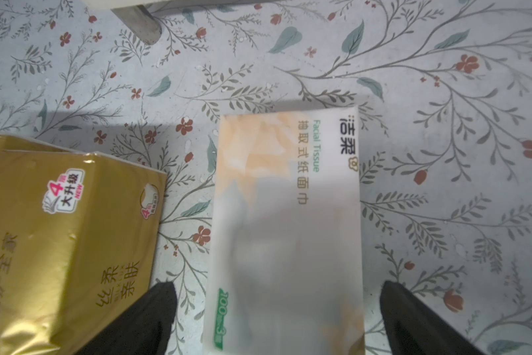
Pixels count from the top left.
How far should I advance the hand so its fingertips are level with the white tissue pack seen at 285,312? 1.1cm
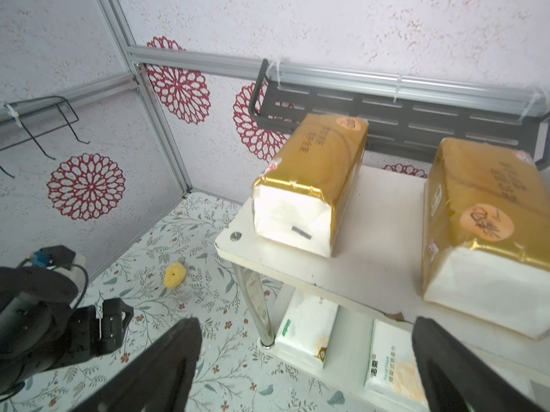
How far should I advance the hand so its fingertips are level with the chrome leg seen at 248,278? 15.9cm
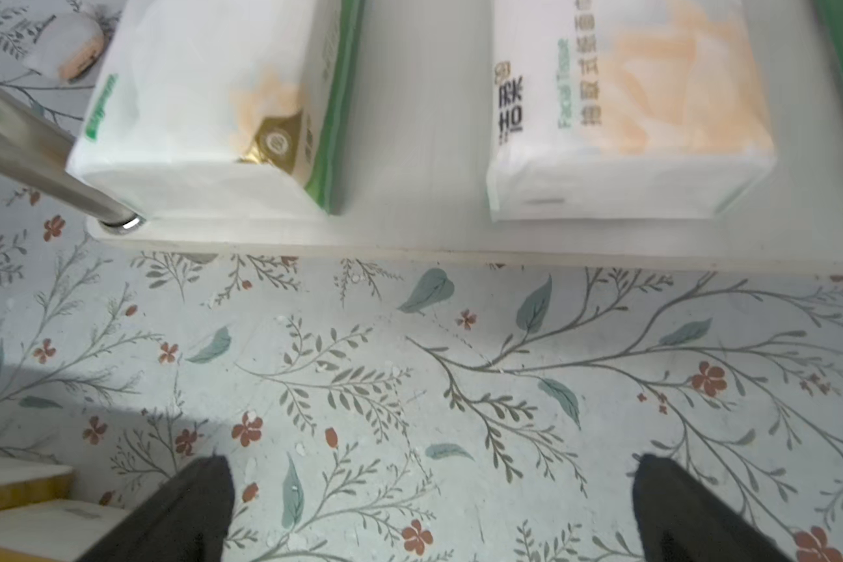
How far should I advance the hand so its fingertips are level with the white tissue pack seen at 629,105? 7.9cm
